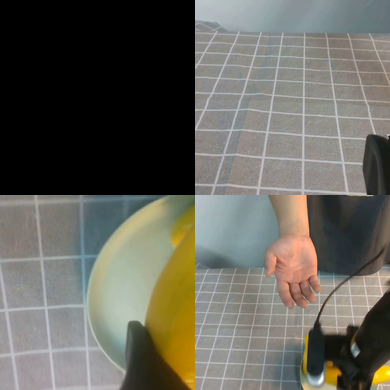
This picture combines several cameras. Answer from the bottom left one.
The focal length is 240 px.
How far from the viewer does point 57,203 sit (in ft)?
0.81

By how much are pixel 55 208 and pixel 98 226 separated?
0.158ft

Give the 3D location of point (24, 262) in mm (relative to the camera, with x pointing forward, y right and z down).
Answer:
(262, -79, -32)

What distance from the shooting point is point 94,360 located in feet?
0.96

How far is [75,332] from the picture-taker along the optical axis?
0.28 meters

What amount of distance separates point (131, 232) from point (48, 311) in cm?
12.5

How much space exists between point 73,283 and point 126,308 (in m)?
0.07

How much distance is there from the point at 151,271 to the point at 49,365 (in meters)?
0.16

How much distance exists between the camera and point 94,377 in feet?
0.98

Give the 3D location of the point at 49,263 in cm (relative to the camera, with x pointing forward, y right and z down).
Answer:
(26.6, -5.3, -3.2)

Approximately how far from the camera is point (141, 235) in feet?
0.84

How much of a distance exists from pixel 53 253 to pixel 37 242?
0.80 inches

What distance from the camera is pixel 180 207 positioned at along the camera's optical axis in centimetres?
24.2

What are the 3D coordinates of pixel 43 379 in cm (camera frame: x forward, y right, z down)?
(29.2, -6.4, 10.5)

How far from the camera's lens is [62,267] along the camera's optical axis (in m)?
0.27

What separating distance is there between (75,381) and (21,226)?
0.19 m

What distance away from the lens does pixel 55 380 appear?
0.29 m

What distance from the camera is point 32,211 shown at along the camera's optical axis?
24.5 centimetres
